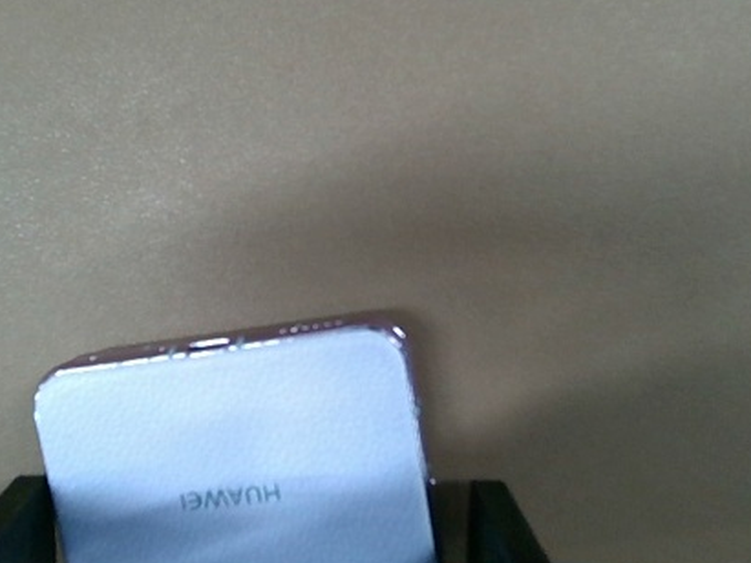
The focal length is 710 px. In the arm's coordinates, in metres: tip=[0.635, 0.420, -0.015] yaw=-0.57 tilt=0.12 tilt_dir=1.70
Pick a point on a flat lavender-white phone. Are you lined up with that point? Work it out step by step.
Flat lavender-white phone: pixel (245, 514)
Going straight down, the gripper lands at: (268, 497)
Error right in the image ≈ -0.001 m
Error up in the image ≈ 0.007 m, ignoring height (the point only appears below the landing spot because of the viewpoint)
Image right, in the arm's axes = (cos(yaw), sin(yaw)) = (cos(-0.57), sin(-0.57)) = (0.842, -0.540)
Image up, in the arm's axes = (-sin(yaw), cos(yaw)) = (0.540, 0.842)
Move = error right × image right + error up × image up = -0.001 × (0.842, -0.540) + 0.007 × (0.540, 0.842) = (0.003, 0.006) m
Target = tip + move = (0.635, 0.420) + (0.003, 0.006) = (0.638, 0.426) m
Length of the move = √(0.003² + 0.006²) = 0.007 m
Lined up (within 0.02 m)? 0.007 < 0.02, so yes
